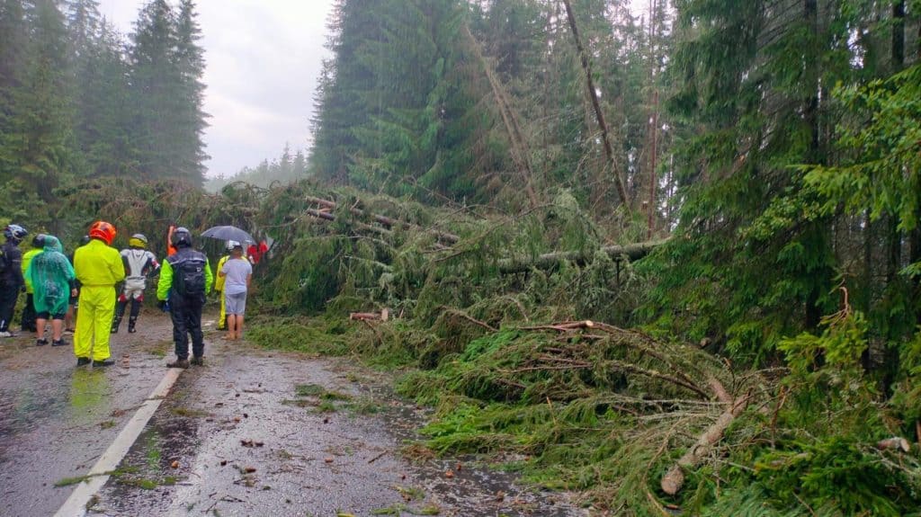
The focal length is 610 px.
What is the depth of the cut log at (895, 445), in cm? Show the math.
Edges: (877, 442), (910, 447)
Real size ~ 16.5 cm
Size in pixels = sqrt((910 - 877)**2 + (447 - 442)**2) = 33 px
Distance = focal length * real size / size in pixels = 610 * 16.5 / 33 = 305.0 cm
